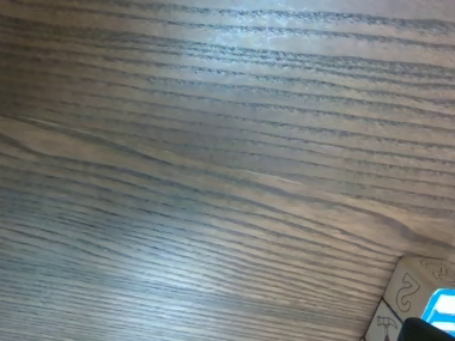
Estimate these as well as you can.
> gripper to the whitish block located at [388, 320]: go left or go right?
right
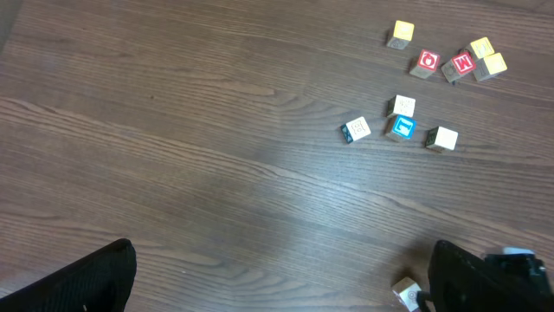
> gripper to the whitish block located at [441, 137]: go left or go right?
right
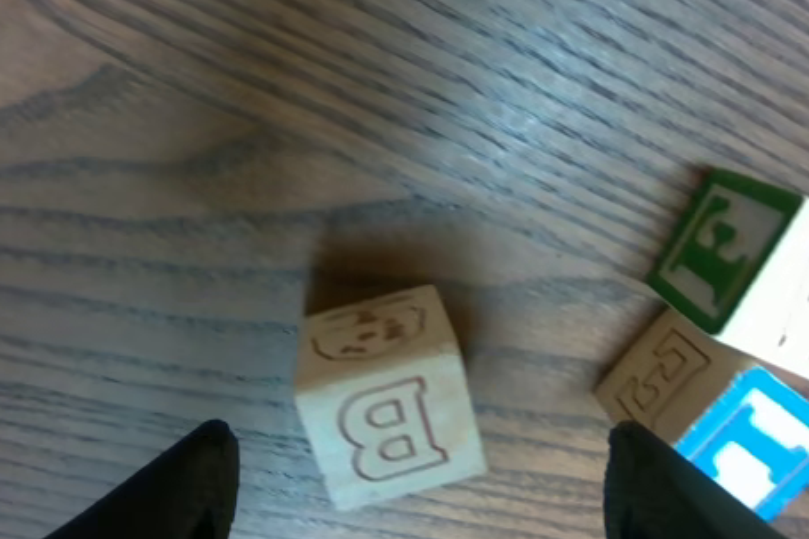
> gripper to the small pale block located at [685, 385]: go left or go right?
right
